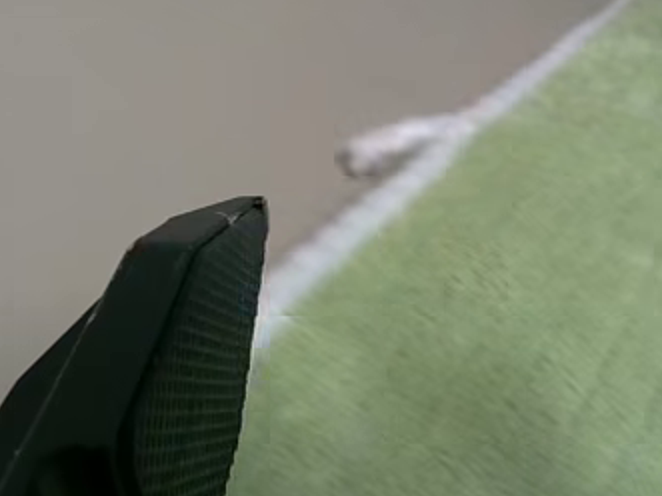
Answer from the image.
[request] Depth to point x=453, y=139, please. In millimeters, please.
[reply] 246mm
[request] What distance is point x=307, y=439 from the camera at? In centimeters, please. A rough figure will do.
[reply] 16cm
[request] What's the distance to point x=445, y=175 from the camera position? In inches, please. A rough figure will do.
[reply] 9in
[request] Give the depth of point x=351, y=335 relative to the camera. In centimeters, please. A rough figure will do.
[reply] 18cm
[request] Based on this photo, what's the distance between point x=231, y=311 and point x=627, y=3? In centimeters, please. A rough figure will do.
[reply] 31cm
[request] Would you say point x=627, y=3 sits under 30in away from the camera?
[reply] yes
